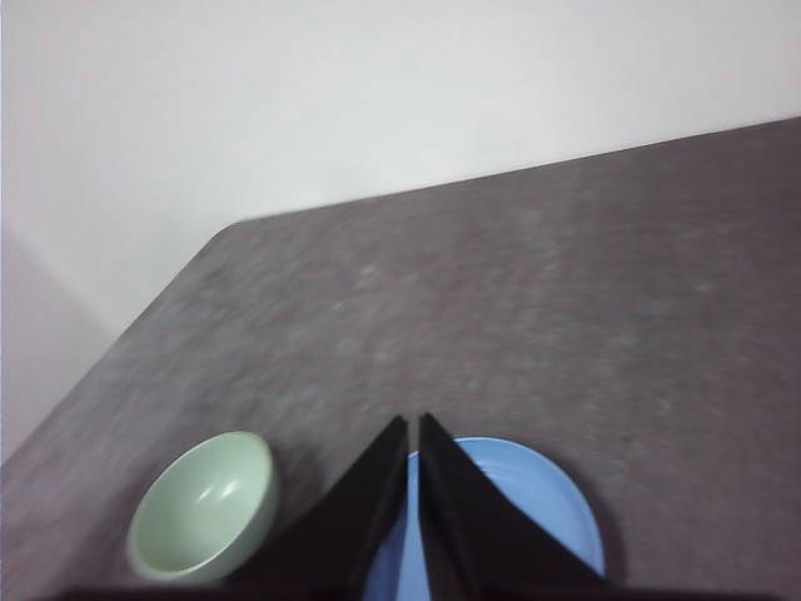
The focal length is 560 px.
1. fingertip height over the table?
approx. 11.6 inches
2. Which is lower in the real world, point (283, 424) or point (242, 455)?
point (283, 424)
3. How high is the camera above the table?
approx. 15.3 inches
